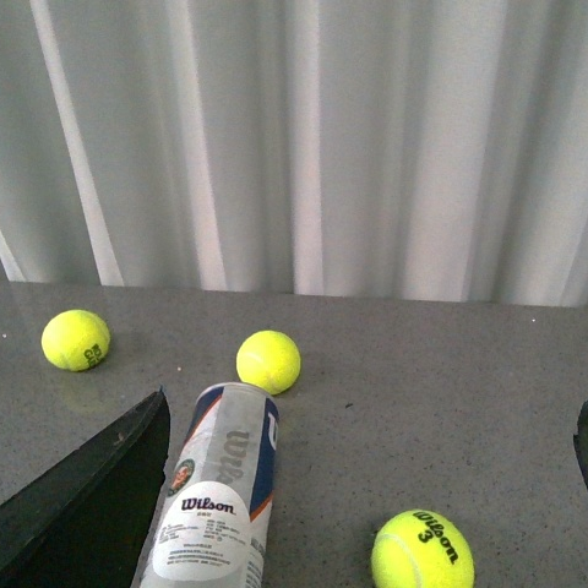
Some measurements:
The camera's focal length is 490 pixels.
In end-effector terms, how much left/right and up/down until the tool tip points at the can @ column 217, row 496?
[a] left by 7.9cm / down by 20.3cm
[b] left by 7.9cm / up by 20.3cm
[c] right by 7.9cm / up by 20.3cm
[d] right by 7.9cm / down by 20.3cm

a

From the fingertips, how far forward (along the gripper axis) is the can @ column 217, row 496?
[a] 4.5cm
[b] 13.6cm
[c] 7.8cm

b

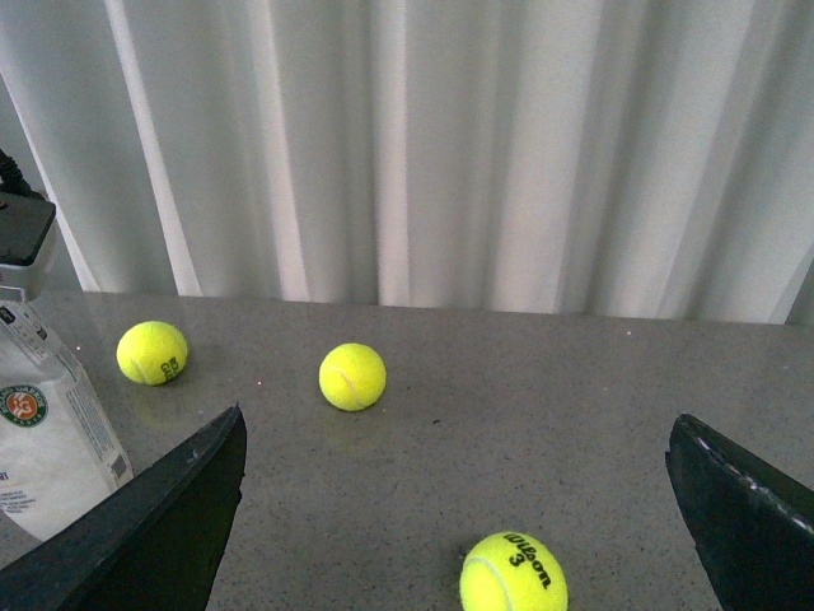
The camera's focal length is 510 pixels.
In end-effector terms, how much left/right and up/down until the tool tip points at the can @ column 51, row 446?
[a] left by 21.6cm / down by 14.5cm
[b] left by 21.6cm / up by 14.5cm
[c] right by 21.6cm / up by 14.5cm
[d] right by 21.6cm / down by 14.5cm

a

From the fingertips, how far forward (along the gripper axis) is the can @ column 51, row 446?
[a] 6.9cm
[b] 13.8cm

b

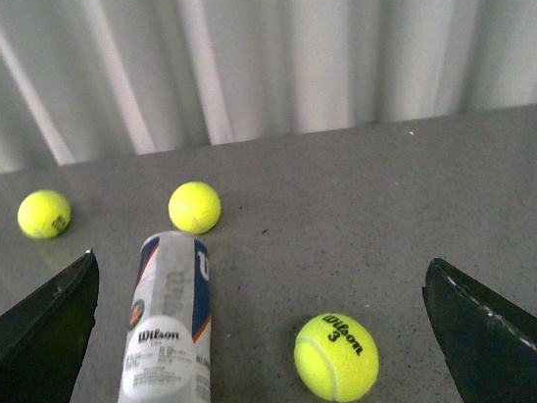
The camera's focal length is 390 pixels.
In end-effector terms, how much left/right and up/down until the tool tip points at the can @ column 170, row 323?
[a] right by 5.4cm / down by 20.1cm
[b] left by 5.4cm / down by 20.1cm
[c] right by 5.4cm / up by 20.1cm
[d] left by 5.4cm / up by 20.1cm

b

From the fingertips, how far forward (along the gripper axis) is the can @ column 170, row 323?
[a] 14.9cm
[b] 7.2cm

a

